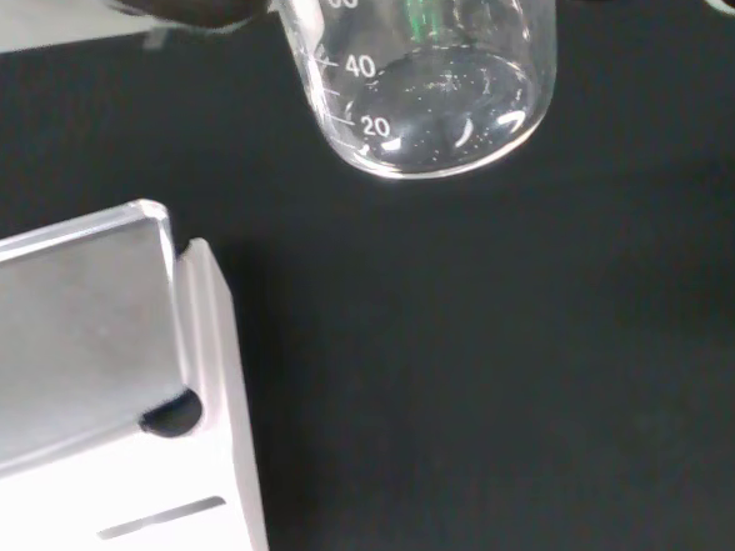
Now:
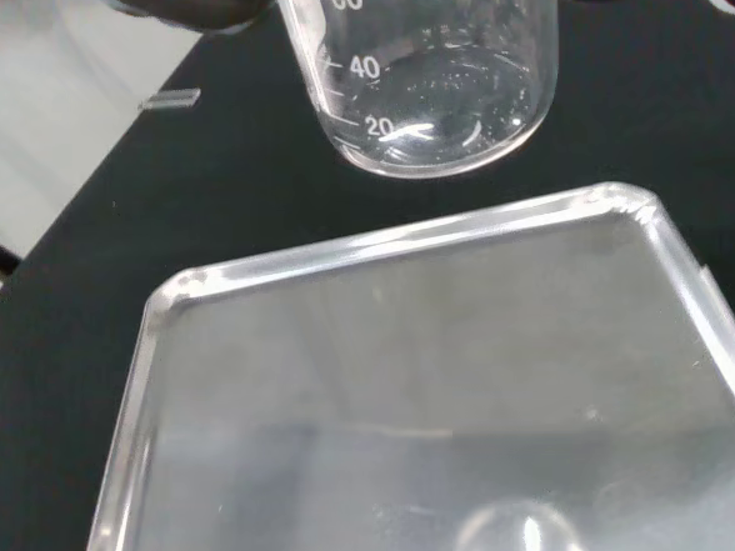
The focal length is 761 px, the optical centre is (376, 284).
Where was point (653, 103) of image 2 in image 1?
[243, 138]
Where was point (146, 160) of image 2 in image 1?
out of view
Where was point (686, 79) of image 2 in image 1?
[267, 119]
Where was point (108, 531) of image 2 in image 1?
out of view
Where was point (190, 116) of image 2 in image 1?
out of view
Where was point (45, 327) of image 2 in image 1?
out of view
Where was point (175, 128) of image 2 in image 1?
out of view
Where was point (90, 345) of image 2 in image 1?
out of view
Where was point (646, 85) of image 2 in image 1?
[242, 125]
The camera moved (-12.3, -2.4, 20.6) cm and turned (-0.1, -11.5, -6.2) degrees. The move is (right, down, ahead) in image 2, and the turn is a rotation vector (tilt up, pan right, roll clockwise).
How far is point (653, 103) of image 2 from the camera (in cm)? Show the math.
Match in image 1: (243, 138)
Lens distortion: small
Without the rotation = (243, 138) rotated by (0.1, 11.5, 6.2) degrees = (413, 133)
Parallax in x = 413 − 653 = -240 px
Pixels from centre = 413 − 376 = 37 px
Depth = (focal length × move right − pixels from centre × move ahead) / parallax = (761 × (-12.3) − 37 × 20.6) / (-240) = (-9360.3 − 762.2) / (-240) = -10122.5 / (-240) = 42.2 cm
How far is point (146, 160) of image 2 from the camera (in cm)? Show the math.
Match in image 1: out of view, so can't triangulate
Estimated depth ≈ 51.2 cm
